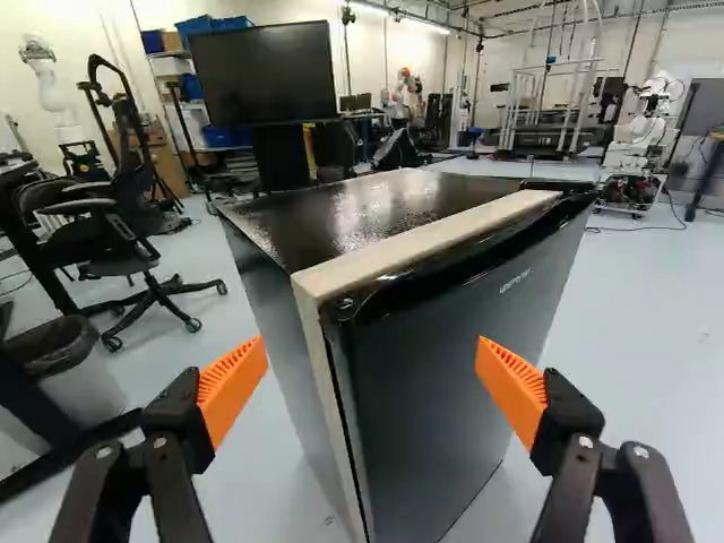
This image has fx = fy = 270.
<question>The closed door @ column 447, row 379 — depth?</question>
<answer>0.31 meters</answer>
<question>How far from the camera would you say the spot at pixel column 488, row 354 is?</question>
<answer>0.17 meters</answer>
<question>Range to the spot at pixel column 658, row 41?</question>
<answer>5.10 meters</answer>
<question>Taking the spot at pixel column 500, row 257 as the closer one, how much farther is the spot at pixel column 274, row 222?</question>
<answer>0.07 meters</answer>
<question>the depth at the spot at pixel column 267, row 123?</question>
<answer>3.03 meters</answer>
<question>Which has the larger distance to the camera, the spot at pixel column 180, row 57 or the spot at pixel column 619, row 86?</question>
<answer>The spot at pixel column 619, row 86</answer>
